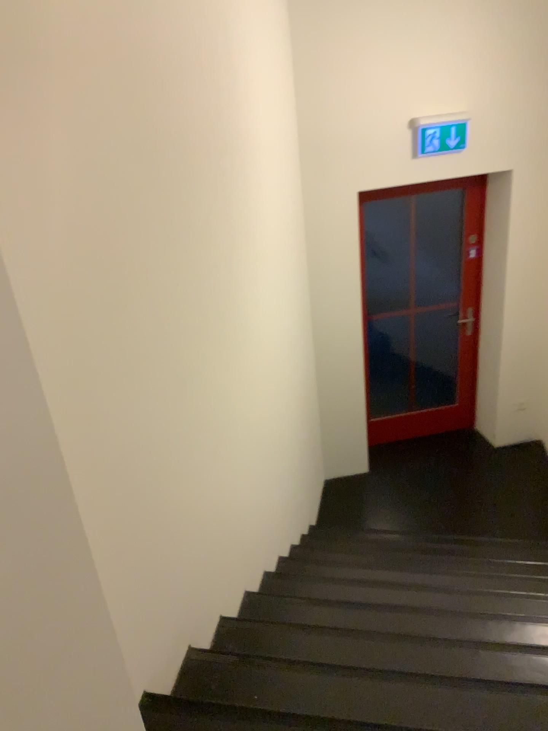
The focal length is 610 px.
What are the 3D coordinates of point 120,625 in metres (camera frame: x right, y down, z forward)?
(-0.34, 0.60, 1.37)

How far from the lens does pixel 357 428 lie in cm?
451

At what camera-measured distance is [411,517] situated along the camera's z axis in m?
4.04

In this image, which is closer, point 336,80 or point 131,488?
point 131,488

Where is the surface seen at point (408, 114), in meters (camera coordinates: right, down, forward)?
(0.81, -1.46, 3.65)

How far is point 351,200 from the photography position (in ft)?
12.4

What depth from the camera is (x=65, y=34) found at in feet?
3.80

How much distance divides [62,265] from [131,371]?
1.19 ft

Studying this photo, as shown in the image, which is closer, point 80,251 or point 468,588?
point 80,251

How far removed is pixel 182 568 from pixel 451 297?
3475 millimetres

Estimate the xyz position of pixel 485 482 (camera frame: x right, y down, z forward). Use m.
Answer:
(1.53, 0.90, 4.38)

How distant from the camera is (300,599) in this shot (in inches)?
91.5

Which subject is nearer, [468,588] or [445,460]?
[468,588]

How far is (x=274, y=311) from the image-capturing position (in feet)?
9.91

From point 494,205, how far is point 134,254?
3.29 meters

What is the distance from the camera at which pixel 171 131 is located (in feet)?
5.53

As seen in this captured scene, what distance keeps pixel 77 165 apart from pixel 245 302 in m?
1.29

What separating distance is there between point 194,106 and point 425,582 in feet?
6.88

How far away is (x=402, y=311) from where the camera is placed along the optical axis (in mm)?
4660

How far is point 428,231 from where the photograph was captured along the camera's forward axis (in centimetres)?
443

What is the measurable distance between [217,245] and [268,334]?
0.86 m

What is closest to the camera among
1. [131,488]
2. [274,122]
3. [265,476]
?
[131,488]

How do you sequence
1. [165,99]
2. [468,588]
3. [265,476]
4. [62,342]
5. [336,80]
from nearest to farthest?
[62,342] < [165,99] < [468,588] < [265,476] < [336,80]
